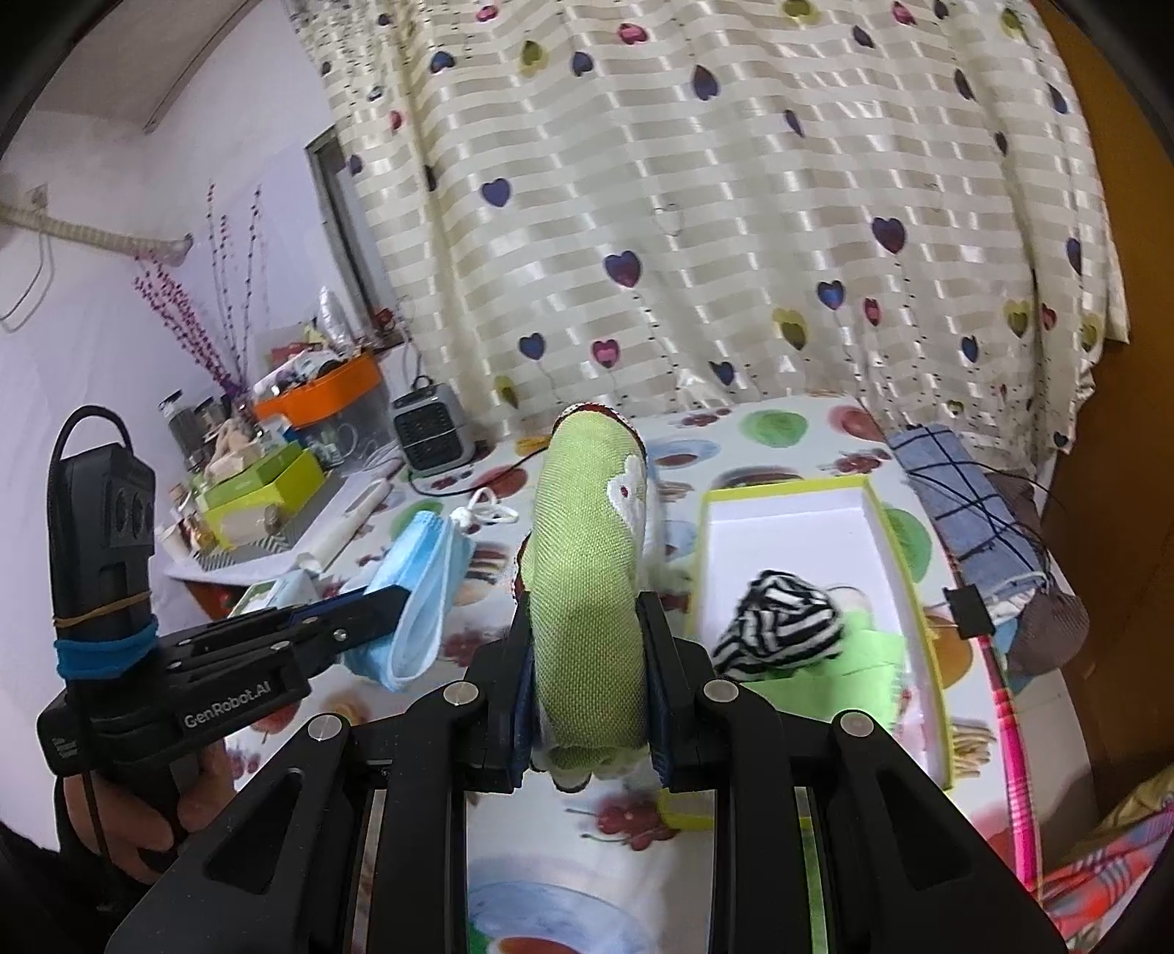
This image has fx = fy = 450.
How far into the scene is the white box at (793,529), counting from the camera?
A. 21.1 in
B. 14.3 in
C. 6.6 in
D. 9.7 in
B.
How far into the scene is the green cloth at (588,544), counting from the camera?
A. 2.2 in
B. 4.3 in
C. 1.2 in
B.
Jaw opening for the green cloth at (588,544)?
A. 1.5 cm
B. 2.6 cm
B.
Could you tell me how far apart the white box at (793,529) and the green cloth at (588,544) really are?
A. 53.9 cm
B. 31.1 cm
B.
